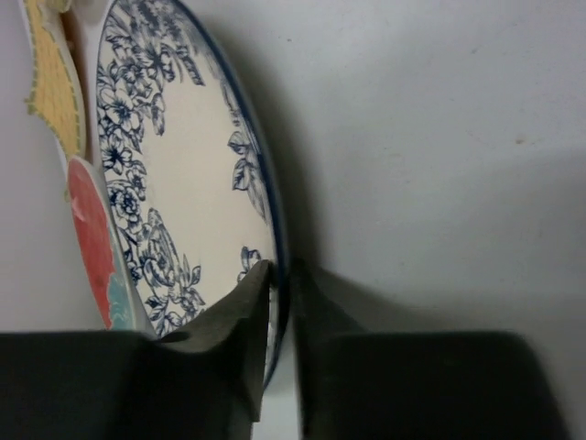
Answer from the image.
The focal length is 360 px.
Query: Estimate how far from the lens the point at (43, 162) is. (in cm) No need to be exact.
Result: 62 centimetres
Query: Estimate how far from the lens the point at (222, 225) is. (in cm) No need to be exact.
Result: 18 centimetres
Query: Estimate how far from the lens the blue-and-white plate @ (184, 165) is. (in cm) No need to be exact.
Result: 19 centimetres
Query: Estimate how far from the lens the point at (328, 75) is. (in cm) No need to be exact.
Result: 11 centimetres
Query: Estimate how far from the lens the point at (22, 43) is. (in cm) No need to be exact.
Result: 60 centimetres
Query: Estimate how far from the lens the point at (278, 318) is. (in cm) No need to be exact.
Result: 14 centimetres
